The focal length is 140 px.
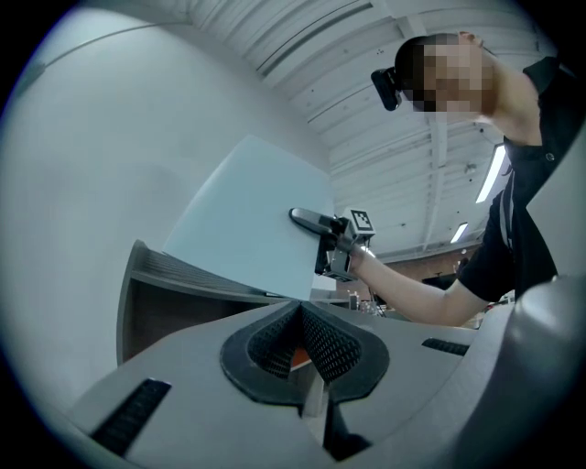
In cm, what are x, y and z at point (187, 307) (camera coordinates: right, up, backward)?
(-27.9, -19.0, -27.9)

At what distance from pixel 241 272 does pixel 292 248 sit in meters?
0.10

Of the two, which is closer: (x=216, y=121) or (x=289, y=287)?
(x=289, y=287)

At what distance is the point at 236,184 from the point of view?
23.5cm

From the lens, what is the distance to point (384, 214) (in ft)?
8.48

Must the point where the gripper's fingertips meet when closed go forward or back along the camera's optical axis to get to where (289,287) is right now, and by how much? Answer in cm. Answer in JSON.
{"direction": "forward", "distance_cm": 11.1}

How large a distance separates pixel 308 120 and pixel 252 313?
170.9 centimetres

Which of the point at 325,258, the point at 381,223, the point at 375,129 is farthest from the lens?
the point at 381,223

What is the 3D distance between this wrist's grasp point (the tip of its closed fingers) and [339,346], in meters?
0.05

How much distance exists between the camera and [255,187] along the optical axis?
0.25 m

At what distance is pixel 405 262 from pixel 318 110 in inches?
207.50

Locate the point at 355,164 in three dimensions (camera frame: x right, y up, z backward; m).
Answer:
(0.816, 0.939, -1.669)

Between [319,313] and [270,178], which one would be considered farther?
[270,178]

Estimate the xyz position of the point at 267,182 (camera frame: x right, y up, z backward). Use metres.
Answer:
(-0.056, 0.104, -0.269)

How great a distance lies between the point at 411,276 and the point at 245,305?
5.51 m

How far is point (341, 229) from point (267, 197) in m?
0.16

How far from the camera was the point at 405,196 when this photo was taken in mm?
2026

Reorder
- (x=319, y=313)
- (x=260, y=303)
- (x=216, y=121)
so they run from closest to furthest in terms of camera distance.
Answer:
(x=319, y=313)
(x=260, y=303)
(x=216, y=121)

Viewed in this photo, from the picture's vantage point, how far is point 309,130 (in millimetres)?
1207

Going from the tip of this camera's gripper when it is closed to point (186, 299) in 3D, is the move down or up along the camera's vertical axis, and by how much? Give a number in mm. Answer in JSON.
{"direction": "down", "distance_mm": 117}

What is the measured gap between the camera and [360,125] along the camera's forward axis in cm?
119.9

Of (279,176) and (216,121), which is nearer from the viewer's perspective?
(279,176)

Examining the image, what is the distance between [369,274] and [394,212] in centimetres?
291.0

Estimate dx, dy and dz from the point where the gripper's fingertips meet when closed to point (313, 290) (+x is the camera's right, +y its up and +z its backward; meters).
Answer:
(0.087, -0.242, -0.572)

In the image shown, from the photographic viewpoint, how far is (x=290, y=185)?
0.30 metres

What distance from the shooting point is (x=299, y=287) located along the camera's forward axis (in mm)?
228

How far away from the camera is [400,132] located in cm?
113.4
